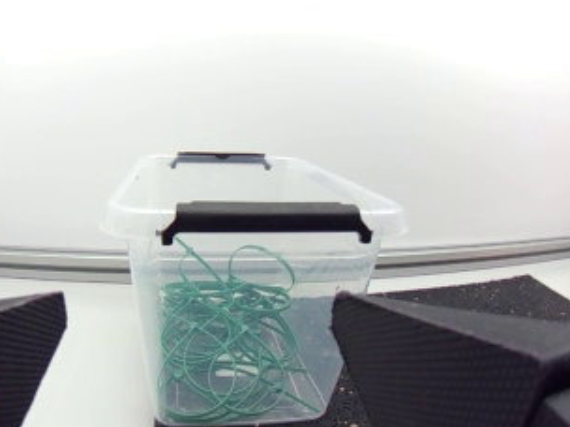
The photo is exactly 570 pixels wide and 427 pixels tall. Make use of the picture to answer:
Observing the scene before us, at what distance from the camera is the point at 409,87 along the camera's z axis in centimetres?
65.8

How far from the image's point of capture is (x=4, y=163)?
528 millimetres

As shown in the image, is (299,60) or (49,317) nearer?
(49,317)

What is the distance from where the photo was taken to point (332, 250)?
24.8cm

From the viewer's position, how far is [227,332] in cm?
26.3

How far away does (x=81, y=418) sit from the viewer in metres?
0.285

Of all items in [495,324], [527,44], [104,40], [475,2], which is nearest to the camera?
[495,324]

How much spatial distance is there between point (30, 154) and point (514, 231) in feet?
2.933

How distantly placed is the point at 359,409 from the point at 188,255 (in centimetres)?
21.0

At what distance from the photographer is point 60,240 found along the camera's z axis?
57.8cm

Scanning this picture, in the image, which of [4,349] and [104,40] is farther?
[104,40]

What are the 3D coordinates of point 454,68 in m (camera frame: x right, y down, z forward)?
(0.305, -0.243, 0.672)

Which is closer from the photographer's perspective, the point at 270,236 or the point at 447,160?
the point at 270,236

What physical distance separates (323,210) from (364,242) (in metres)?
0.032

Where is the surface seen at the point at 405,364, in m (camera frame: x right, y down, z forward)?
(0.025, 0.029, 0.078)

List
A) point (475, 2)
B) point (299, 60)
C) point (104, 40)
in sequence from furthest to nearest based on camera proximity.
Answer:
point (475, 2) → point (299, 60) → point (104, 40)

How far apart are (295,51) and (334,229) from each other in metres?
0.435

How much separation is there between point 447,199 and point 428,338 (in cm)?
70.9

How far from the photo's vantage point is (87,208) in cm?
57.7

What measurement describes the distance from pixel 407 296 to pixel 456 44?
0.434 metres

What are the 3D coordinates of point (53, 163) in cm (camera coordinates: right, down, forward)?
(-33.4, -7.1, 54.9)

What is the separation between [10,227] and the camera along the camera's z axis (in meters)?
0.552

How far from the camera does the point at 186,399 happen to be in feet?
0.918
